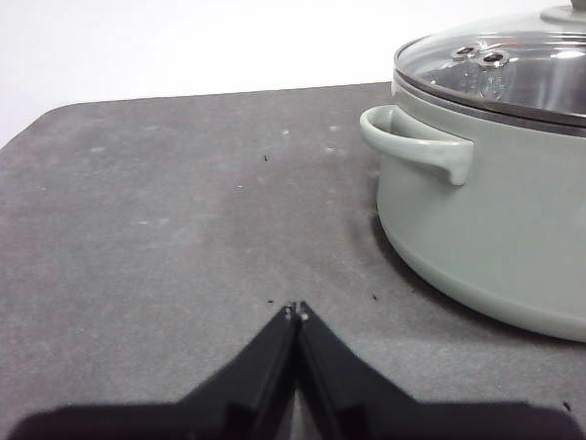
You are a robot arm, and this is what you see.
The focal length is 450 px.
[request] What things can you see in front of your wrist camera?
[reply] A pot, its glass lid and a grey tabletop
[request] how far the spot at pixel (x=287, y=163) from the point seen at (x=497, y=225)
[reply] around 30.1 centimetres
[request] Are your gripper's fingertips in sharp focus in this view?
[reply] No, the dark gripper at the bottom edge looks blurry.
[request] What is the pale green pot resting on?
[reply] The grey tabletop
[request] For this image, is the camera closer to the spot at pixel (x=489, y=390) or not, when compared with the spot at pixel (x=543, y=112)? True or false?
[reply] false
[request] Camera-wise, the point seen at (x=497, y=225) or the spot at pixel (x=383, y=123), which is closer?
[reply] the point seen at (x=497, y=225)
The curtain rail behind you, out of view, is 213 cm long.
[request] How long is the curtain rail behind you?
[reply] The curtain rail is 213 cm long.
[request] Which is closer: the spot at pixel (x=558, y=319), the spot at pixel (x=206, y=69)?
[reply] the spot at pixel (x=558, y=319)
